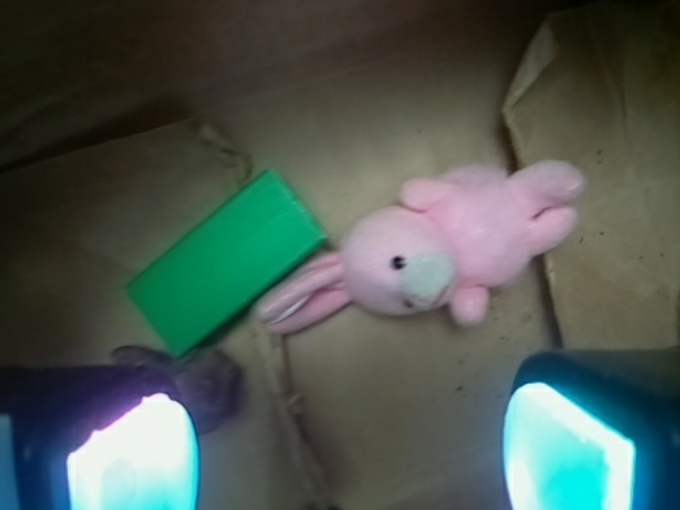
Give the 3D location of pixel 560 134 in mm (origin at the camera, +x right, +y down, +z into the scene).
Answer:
(100, -54, 189)

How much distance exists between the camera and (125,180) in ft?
0.545

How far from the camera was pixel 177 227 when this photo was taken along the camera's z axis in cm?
16.9

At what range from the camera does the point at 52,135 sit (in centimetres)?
15.6

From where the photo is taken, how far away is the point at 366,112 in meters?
0.184

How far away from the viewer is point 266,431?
0.175 meters

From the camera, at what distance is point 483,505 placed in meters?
0.190

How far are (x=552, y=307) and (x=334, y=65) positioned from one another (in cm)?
14.9

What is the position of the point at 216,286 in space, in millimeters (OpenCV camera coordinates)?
(-44, 11, 153)

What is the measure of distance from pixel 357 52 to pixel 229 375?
14.1 cm

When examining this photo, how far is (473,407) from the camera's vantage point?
7.71 inches

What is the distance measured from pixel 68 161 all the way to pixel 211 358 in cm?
9.7

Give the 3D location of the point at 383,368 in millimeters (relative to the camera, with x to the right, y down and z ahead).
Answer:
(19, 50, 190)

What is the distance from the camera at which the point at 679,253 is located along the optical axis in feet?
0.629

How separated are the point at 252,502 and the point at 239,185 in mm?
131

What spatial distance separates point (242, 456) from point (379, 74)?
0.170 meters

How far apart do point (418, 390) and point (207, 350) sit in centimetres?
9.4

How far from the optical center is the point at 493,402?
197 millimetres
